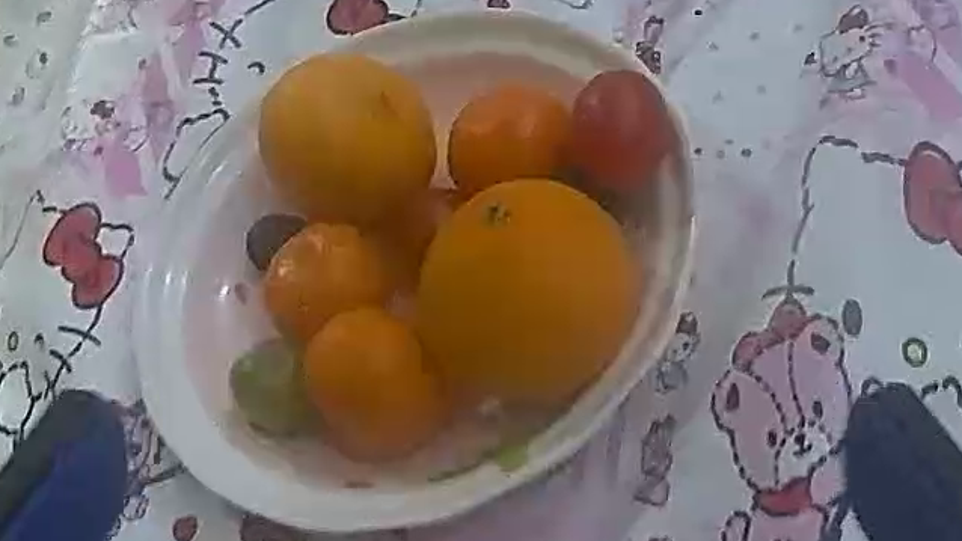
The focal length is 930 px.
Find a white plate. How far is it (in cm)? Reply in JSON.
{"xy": [199, 318], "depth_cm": 32.0}
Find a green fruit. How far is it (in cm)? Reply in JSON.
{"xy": [266, 379], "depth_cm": 27.8}
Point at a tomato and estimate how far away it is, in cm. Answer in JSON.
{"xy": [617, 113], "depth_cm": 27.6}
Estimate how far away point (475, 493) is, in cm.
23.2
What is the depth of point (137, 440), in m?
0.298
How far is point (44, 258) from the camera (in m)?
0.344
